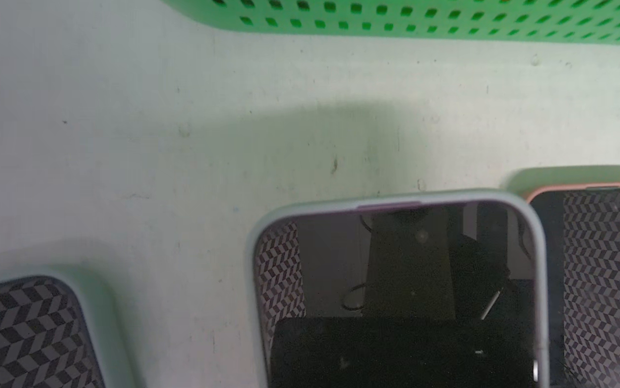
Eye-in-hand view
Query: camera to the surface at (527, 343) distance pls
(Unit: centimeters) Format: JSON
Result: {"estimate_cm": 7.2}
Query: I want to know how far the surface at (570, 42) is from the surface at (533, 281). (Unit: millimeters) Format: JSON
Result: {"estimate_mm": 107}
